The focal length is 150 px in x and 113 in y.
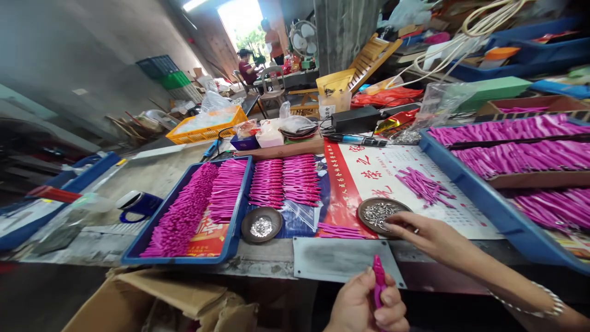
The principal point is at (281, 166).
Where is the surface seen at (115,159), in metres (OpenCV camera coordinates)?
(-1.247, -0.066, 1.089)

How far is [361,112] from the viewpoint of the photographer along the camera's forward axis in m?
0.581

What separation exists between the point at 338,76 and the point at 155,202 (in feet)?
3.463

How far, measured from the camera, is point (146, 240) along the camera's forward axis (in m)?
0.421

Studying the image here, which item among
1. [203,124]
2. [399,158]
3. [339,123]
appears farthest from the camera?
[203,124]

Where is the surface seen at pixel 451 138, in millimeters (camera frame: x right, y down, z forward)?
(461, -100, 394)

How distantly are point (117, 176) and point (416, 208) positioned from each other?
1.473m

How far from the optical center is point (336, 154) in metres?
0.559

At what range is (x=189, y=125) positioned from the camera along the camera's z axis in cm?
101.7

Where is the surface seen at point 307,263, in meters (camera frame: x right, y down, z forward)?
(0.056, 0.276, 0.313)

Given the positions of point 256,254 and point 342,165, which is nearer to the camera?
point 256,254

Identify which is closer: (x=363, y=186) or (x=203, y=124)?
(x=363, y=186)

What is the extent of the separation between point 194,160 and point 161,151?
1.263ft

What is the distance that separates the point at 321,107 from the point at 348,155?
42.0 centimetres

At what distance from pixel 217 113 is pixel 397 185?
1.159 meters

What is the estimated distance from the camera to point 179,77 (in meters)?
3.271

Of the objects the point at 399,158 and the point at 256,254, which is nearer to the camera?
the point at 256,254

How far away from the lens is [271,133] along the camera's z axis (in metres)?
0.499

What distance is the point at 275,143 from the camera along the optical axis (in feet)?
1.719

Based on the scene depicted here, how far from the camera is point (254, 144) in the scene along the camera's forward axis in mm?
539

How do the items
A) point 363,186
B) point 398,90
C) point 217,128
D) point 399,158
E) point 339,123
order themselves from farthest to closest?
1. point 217,128
2. point 398,90
3. point 339,123
4. point 399,158
5. point 363,186

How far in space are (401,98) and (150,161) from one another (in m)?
1.475

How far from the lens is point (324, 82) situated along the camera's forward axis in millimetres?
684
